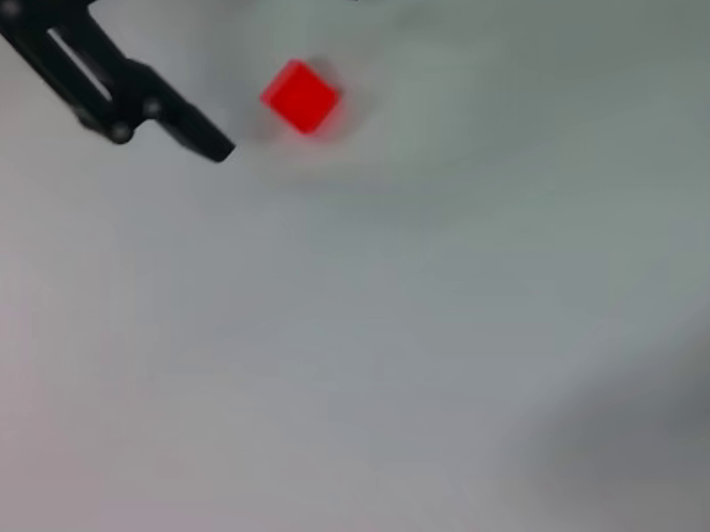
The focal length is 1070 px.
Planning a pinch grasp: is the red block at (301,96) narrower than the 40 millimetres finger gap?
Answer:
yes
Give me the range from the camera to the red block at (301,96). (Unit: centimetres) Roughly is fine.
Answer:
31 centimetres
